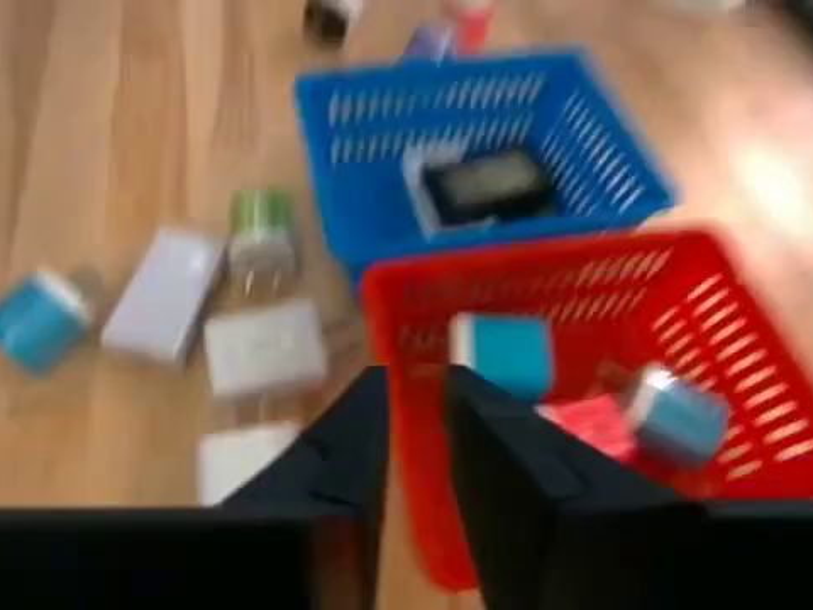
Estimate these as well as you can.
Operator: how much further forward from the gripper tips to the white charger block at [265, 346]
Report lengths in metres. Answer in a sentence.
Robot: The white charger block at [265, 346] is 0.112 m ahead.
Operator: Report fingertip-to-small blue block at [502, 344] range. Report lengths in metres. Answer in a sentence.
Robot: That's about 0.117 m.
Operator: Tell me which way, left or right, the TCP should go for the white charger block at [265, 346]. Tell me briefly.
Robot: Left!
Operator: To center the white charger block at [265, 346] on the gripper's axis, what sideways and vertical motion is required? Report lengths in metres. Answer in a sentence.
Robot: The alignment correction needed for the white charger block at [265, 346] in the gripper's own frame is 0.056 m to the left and 0.043 m down.
